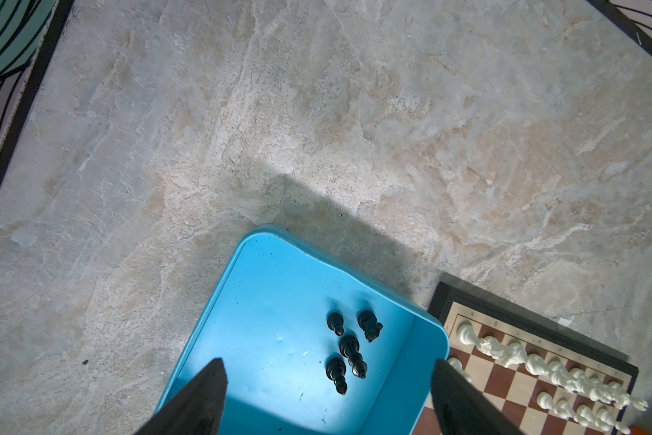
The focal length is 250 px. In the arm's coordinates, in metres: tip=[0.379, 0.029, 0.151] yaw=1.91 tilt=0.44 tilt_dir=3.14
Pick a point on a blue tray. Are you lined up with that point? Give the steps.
Blue tray: at (271, 345)
Going straight down, the gripper lands at: (302, 277)
Error right in the image ≈ -0.030 m
Error up in the image ≈ -0.059 m
Image right, in the arm's axes = (cos(yaw), sin(yaw)) = (cos(1.91), sin(1.91)) = (-0.333, 0.943)
Image up, in the arm's axes = (-sin(yaw), cos(yaw)) = (-0.943, -0.333)
Move = error right × image right + error up × image up = -0.030 × (-0.333, 0.943) + (-0.059) × (-0.943, -0.333) = (0.066, -0.009) m
New position = tip + move = (0.379, 0.029) + (0.066, -0.009) = (0.445, 0.020) m
Distance to move = √(0.066² + (-0.009)²) = 0.067 m
Lined up (within 0.02 m)? 0.067 ≥ 0.02, so no
